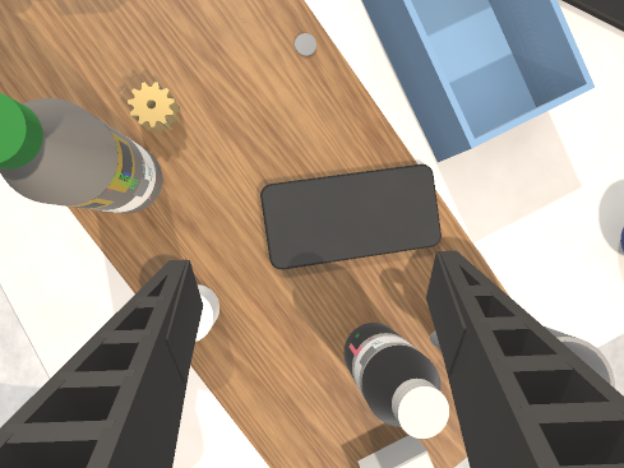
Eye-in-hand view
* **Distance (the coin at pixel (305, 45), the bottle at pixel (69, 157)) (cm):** 21.8
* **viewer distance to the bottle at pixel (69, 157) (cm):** 20.7
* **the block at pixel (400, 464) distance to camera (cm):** 33.2
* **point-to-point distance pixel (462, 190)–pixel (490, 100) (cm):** 8.1
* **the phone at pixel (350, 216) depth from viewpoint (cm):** 35.1
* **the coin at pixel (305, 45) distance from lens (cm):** 35.3
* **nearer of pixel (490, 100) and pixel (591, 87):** pixel (591, 87)
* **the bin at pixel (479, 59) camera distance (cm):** 36.7
